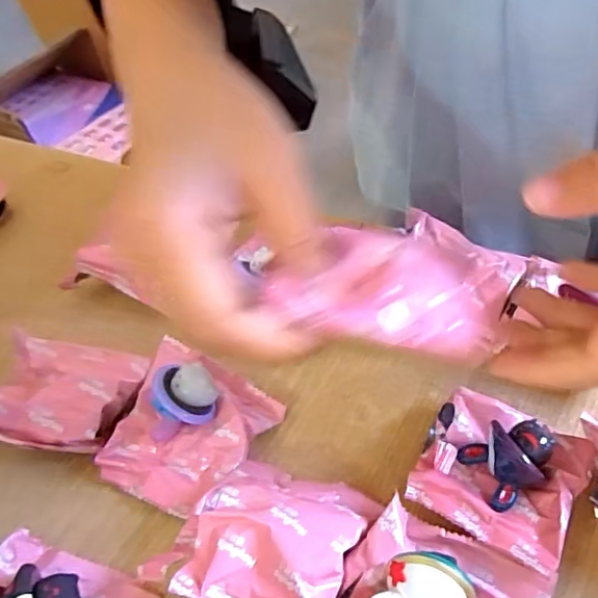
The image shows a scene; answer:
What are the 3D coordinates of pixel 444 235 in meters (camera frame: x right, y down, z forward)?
(0.080, -0.033, 0.327)

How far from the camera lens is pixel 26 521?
0.983ft

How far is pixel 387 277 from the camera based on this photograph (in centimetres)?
21.2

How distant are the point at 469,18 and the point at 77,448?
299 millimetres

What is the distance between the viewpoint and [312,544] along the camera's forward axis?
8.96 inches

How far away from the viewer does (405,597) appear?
0.205 m

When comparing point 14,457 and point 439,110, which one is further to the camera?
point 439,110

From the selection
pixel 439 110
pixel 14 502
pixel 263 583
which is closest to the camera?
pixel 263 583

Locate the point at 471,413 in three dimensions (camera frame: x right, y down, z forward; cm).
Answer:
(8.0, 5.3, 26.7)

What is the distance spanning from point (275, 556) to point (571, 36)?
0.289 m

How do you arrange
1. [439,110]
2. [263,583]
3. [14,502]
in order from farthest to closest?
[439,110], [14,502], [263,583]

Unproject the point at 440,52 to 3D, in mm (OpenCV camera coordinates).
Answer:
(86, -142, 369)

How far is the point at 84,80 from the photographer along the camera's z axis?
102.6 centimetres

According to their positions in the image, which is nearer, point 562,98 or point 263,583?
point 263,583

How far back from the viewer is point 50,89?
1029 mm

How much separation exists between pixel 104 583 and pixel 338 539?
0.103 m

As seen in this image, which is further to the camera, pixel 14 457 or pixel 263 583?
pixel 14 457

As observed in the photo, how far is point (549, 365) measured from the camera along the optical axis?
0.662 feet

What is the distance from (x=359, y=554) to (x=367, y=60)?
1.078ft

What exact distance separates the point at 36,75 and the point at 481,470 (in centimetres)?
98.6

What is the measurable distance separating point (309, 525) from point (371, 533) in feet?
0.084

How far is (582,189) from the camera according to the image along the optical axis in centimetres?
18.4

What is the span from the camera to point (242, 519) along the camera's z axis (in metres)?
0.239
